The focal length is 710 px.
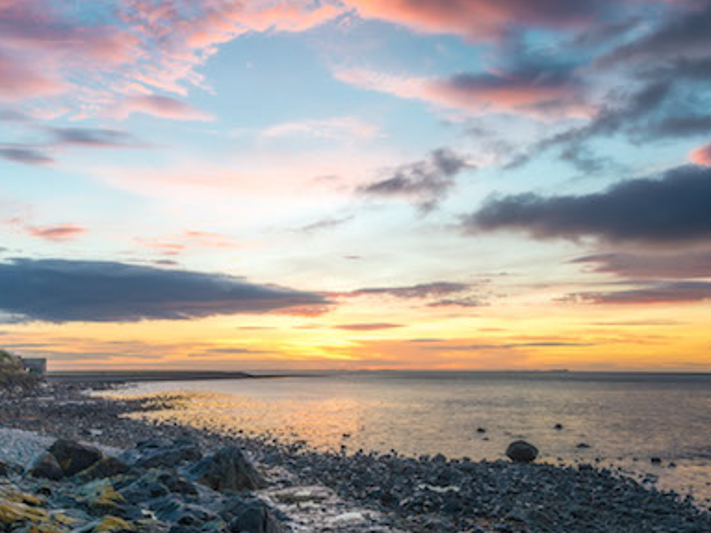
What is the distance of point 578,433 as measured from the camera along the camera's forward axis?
2442 inches

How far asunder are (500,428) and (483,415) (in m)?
15.6

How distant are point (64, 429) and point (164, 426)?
11.2 metres

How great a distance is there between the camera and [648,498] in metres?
31.9

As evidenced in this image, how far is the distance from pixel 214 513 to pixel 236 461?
32.4 feet

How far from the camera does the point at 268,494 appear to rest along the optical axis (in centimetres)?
3171

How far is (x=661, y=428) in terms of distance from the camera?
67.8m

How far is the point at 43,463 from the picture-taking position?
27.5m

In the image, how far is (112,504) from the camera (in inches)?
887

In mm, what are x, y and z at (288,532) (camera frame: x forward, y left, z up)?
(23093, 2270, -8482)

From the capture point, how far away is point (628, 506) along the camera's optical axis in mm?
30537

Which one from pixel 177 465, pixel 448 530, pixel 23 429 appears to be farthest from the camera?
pixel 23 429

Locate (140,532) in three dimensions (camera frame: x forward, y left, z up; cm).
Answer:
(1874, 579, -703)

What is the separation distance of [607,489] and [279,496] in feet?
49.2

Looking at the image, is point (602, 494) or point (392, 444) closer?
point (602, 494)

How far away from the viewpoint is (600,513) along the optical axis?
94.9 feet

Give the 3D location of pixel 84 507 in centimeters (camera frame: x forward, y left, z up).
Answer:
(2228, 871, -768)

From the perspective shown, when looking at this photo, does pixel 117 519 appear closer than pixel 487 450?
Yes

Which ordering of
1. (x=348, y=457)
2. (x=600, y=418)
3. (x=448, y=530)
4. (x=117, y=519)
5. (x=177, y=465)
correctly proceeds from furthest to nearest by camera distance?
(x=600, y=418)
(x=348, y=457)
(x=177, y=465)
(x=448, y=530)
(x=117, y=519)

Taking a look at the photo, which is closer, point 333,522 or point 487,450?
point 333,522

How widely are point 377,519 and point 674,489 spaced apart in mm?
16217

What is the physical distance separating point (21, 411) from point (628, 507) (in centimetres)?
5891

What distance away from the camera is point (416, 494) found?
3170 cm
